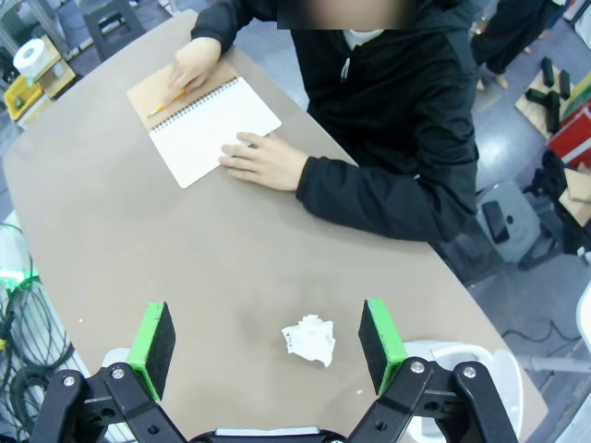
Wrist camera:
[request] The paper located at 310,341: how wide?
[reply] 7.8 cm
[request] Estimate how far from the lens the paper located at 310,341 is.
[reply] 48.3 cm
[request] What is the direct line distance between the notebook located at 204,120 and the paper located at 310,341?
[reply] 42.6 cm
